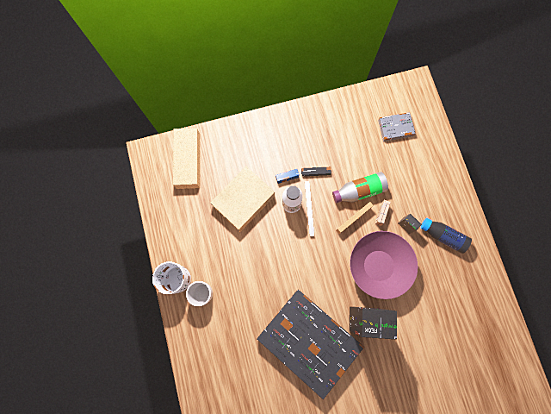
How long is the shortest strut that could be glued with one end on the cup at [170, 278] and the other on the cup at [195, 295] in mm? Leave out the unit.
8

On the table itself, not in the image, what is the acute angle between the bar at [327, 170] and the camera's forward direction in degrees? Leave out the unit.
90

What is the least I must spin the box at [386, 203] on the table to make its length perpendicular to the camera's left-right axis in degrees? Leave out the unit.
23

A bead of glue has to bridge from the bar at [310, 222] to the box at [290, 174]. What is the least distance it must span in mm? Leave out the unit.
18

